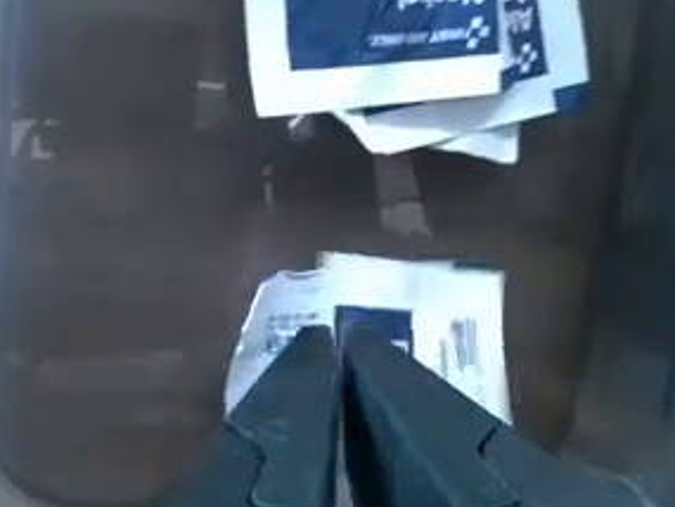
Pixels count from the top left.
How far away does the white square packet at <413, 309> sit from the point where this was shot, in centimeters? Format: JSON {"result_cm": 15.3}
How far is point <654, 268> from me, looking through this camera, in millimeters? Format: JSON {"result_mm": 165}
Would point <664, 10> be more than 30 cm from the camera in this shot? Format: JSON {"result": false}
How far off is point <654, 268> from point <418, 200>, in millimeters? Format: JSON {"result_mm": 54}
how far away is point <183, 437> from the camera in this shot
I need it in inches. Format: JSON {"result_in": 5.7}
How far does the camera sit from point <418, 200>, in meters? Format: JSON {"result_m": 0.152}
